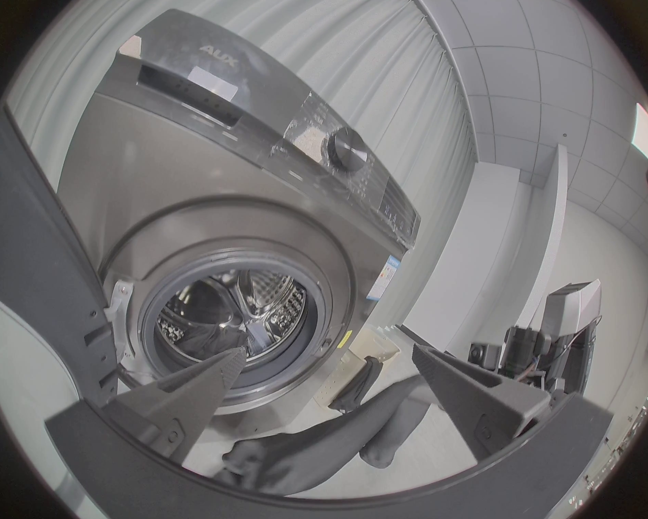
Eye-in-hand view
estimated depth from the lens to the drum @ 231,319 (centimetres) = 57
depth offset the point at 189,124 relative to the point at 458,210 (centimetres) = -196
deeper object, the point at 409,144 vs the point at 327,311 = point at 409,144
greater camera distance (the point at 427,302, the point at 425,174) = point at 427,302
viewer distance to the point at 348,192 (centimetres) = 24
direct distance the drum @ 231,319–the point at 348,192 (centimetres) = 58
